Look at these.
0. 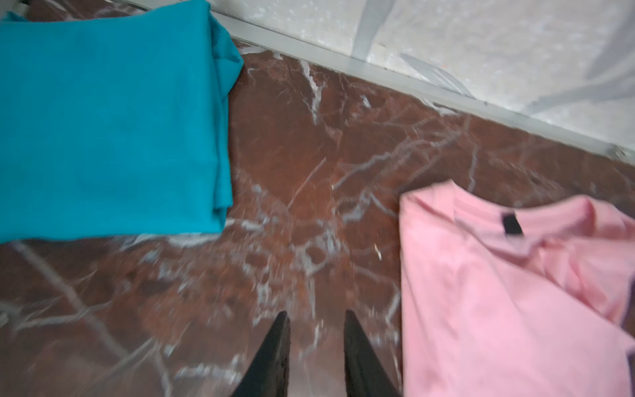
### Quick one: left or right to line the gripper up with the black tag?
right

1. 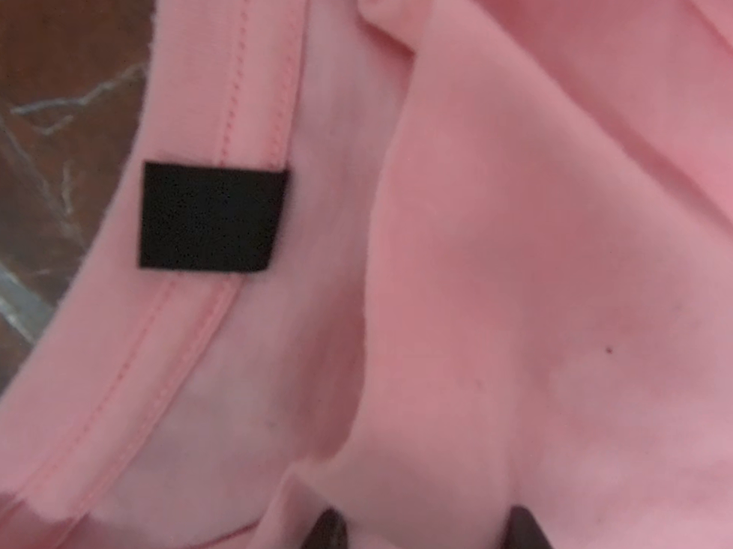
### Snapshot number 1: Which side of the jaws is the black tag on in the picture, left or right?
left

